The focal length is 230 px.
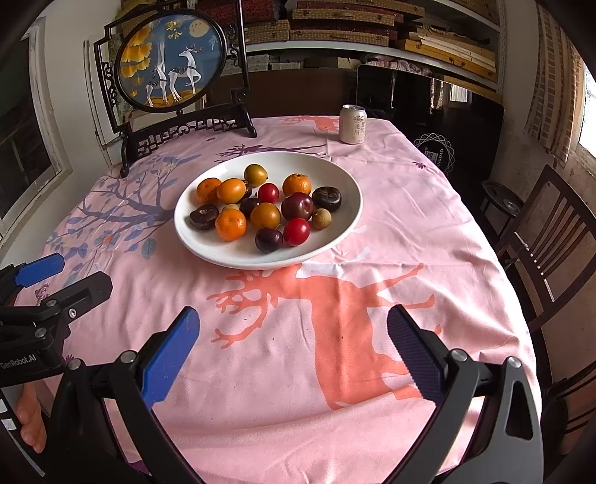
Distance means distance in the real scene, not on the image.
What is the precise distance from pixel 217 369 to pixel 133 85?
2.149 ft

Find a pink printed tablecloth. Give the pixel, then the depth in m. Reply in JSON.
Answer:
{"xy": [409, 208], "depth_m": 0.314}

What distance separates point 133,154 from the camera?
0.50m

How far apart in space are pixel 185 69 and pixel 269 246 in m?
0.55

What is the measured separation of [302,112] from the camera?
1108mm

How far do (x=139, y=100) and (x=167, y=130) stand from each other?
0.429 ft

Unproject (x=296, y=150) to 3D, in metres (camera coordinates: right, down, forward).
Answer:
(0.004, -0.199, 0.464)

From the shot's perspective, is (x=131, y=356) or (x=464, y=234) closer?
(x=131, y=356)

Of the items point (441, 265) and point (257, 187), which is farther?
point (257, 187)

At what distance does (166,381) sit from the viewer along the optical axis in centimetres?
6.9

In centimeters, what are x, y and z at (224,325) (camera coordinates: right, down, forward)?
(-6.8, 8.1, 20.6)

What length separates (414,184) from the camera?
14.11 inches

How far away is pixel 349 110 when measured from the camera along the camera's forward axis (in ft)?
1.48

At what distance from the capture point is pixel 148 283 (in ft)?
0.79

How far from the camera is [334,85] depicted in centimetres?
98.5

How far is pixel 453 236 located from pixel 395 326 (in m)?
0.24

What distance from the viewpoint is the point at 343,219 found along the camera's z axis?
28.0cm

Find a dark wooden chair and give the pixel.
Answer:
[551,238]

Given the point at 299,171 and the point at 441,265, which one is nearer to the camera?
the point at 441,265
